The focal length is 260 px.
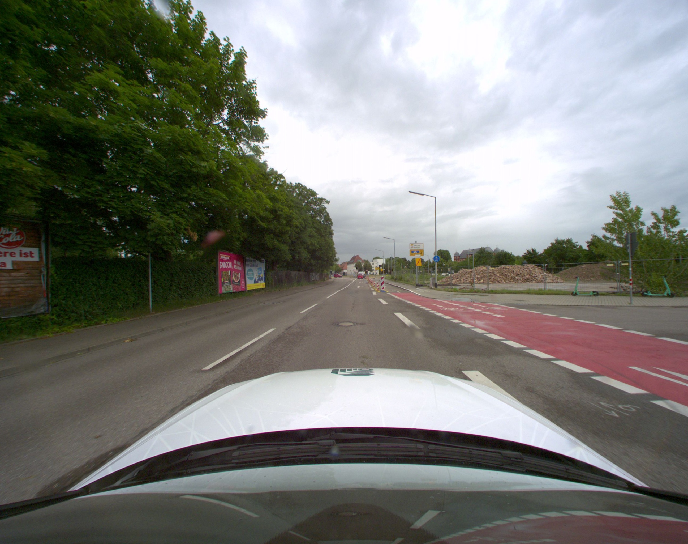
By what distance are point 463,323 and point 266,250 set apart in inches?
569

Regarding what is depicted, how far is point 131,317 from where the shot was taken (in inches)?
351

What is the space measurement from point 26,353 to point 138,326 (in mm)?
2542

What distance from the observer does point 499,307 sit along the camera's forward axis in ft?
35.4

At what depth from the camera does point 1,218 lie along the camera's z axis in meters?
5.72

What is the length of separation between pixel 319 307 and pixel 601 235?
62.4 ft

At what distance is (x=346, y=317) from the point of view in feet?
28.0

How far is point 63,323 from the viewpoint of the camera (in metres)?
7.37

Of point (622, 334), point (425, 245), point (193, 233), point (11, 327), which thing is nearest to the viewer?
point (622, 334)

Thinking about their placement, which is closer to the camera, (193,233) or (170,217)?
(170,217)

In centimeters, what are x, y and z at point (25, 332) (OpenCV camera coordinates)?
(-820, 156, 652)

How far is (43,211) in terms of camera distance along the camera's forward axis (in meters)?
6.85

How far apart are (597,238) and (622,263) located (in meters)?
2.54

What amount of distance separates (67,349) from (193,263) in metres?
8.98

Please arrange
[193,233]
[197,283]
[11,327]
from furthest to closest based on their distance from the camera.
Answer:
[197,283] → [193,233] → [11,327]

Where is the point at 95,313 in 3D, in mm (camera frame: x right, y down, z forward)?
(-8128, 1374, 8267)

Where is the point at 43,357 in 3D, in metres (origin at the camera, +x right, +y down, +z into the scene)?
(-5.74, 1.62, 4.83)

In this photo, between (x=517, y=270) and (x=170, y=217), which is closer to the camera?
(x=170, y=217)

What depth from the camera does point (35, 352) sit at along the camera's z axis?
5.20 metres

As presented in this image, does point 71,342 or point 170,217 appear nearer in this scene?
point 71,342

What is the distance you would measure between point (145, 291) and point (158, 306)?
0.76 meters

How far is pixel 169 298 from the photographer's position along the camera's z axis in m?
11.4

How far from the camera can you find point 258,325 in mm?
7538
